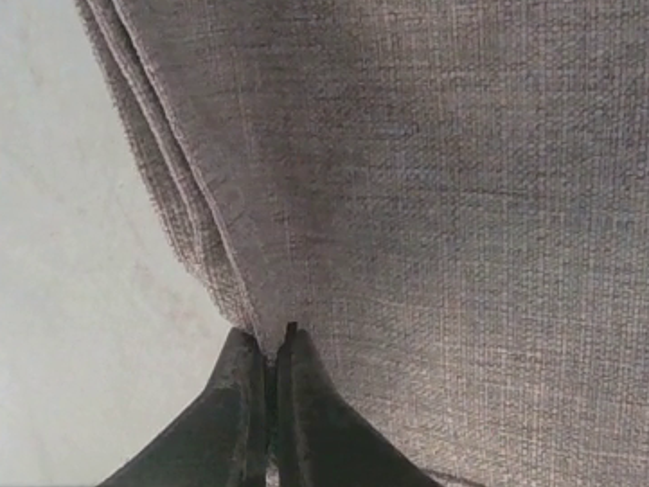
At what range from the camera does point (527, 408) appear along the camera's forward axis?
0.494 feet

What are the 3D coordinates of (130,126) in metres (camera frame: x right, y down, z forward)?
(-0.035, -0.021, 0.139)

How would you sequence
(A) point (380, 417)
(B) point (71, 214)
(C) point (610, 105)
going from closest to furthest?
1. (C) point (610, 105)
2. (A) point (380, 417)
3. (B) point (71, 214)

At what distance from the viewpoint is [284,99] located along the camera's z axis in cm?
14.6

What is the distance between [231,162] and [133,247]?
0.06 meters

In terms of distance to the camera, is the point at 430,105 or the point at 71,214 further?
the point at 71,214

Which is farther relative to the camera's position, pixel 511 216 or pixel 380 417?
pixel 380 417

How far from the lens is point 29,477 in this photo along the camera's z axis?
25.9 centimetres

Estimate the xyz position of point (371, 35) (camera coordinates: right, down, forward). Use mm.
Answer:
(8, -36, 134)

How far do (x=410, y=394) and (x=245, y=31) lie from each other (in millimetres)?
80

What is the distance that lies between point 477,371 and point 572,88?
0.190 ft

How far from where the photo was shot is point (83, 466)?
0.786 ft

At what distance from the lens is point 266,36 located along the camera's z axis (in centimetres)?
14.2

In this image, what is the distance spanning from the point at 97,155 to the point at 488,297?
0.10m

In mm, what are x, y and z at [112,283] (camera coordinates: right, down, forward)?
(-55, 10, 197)

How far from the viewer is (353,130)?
0.470 feet

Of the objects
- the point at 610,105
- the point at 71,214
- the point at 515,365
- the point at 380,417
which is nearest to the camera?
the point at 610,105

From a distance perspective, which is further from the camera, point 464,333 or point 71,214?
point 71,214

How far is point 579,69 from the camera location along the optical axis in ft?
0.40

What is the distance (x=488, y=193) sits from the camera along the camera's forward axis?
0.14m

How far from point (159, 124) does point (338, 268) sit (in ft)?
0.16

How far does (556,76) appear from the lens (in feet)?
0.40

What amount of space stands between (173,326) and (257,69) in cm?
7.6
